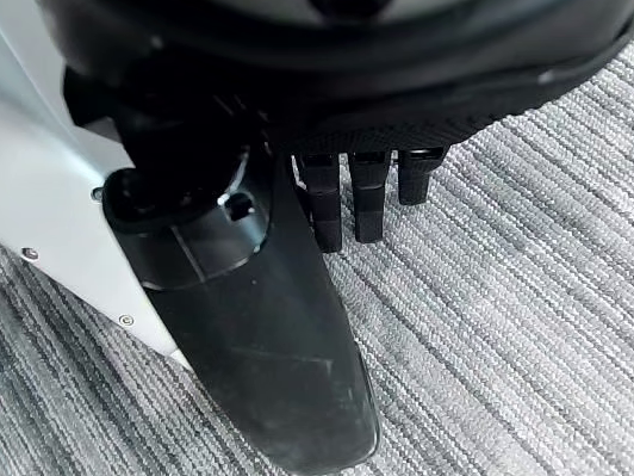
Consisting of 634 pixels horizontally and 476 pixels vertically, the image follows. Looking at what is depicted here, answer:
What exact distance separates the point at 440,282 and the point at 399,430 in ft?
0.252

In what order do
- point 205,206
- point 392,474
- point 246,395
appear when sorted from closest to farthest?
point 205,206, point 246,395, point 392,474

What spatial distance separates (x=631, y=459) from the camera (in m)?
0.158

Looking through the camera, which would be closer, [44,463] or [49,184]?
[49,184]

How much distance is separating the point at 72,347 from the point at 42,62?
188 millimetres

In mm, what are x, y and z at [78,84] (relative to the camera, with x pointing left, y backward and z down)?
(40, -63, -26)

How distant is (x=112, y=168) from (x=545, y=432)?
209 millimetres

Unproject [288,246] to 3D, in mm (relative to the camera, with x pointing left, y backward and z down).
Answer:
(6, -74, 2)

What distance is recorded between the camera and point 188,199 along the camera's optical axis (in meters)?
0.061

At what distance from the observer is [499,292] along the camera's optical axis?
0.183 metres

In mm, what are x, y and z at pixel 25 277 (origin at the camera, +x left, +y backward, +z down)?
(189, -239, 25)

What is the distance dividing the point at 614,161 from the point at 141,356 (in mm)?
281

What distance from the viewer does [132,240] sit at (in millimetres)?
62

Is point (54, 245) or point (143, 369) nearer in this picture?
point (54, 245)

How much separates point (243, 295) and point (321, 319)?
0.025m

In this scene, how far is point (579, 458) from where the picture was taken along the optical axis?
6.40 inches

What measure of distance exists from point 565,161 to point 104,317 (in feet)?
0.911

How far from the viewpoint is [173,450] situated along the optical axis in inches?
7.99

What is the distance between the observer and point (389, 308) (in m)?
0.191

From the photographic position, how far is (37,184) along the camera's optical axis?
99mm

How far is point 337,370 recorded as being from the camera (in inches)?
3.91

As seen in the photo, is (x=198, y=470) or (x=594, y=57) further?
(x=198, y=470)

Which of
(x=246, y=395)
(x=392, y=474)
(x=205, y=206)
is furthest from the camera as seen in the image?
(x=392, y=474)
